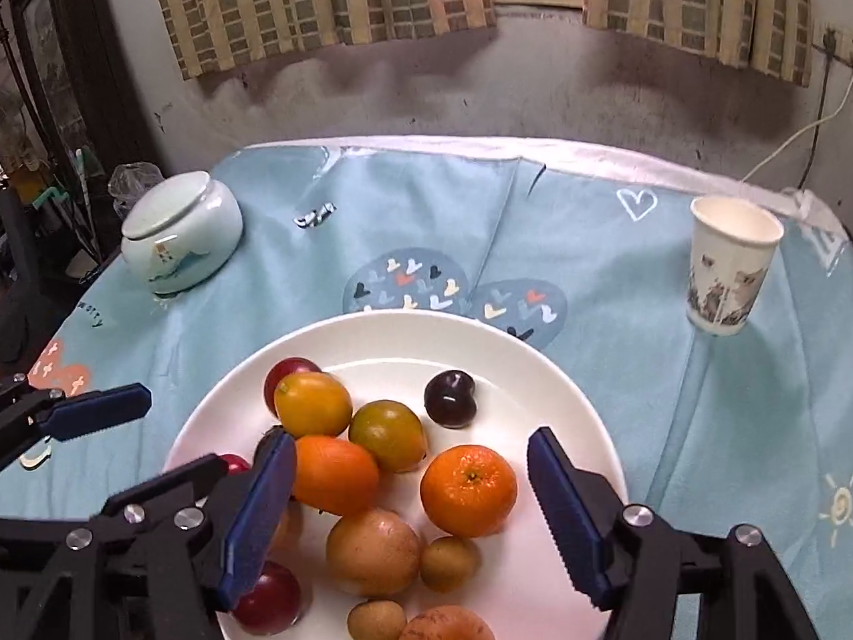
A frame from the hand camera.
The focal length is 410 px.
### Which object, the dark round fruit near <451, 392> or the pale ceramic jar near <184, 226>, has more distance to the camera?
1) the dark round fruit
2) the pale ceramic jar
2)

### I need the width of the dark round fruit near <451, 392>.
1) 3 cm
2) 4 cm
1)

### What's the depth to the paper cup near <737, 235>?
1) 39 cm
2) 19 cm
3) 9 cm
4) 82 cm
2)

